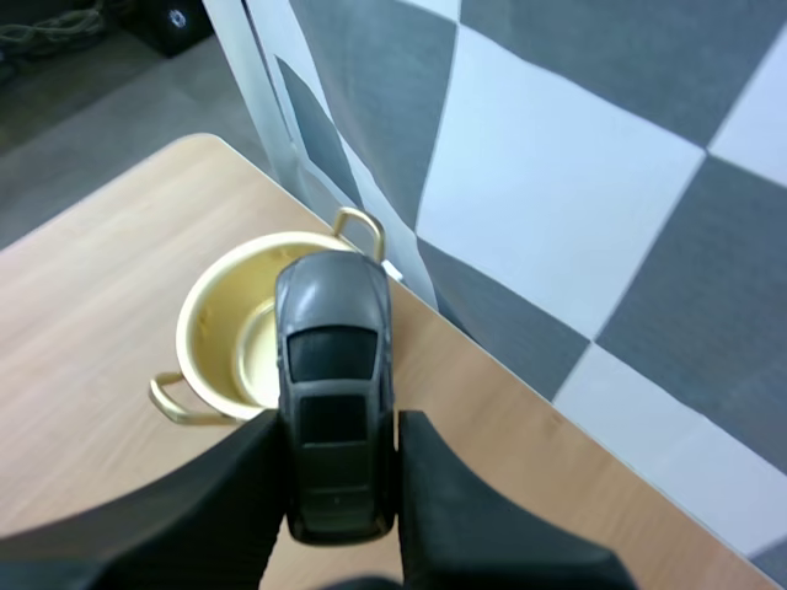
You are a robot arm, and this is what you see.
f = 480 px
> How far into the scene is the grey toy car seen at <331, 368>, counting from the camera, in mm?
Somewhere near 104 millimeters.
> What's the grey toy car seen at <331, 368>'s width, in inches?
Probably around 1.0 inches.
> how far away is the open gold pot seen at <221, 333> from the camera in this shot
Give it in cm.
Its depth is about 41.2 centimeters.
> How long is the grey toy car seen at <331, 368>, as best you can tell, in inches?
2.6 inches end to end.
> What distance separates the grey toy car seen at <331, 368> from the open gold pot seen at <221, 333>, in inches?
Roughly 13.3 inches in a straight line.
